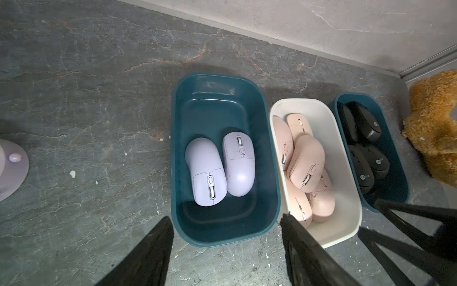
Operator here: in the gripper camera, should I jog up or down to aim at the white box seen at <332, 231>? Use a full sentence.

Seen from the hand camera, aiming at the white box seen at <332, 231> calls for a shift down.

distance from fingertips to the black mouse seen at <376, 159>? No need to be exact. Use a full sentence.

The distance from the fingertips to the black mouse seen at <376, 159> is 416 mm.

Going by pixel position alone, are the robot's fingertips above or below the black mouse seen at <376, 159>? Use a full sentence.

The robot's fingertips appear below the black mouse seen at <376, 159> in the 2D image.

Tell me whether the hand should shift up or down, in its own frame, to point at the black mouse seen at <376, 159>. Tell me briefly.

You'd move down.

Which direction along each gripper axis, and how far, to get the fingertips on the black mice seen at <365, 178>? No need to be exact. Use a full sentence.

It's 279 mm right, 128 mm down and 190 mm forward in the gripper's frame.

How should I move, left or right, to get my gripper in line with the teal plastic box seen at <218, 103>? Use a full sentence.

With the gripper as reference, the teal plastic box seen at <218, 103> sits to the left.

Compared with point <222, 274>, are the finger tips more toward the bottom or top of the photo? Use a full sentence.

The finger tips are nearer the top of the photo than point <222, 274>.

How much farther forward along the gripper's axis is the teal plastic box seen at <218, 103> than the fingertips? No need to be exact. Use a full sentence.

Depth-wise, along the approach, the teal plastic box seen at <218, 103> lies in front of the fingers by 264 mm.

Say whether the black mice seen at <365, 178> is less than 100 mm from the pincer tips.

No.

